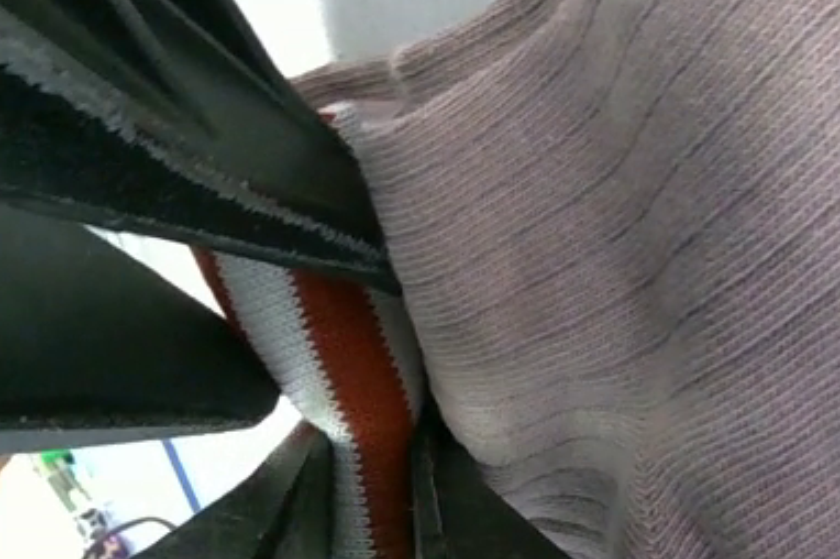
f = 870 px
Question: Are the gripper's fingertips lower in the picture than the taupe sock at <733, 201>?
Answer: Yes.

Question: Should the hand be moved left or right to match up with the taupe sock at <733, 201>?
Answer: I'd say right.

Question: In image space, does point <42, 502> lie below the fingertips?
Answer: Yes.

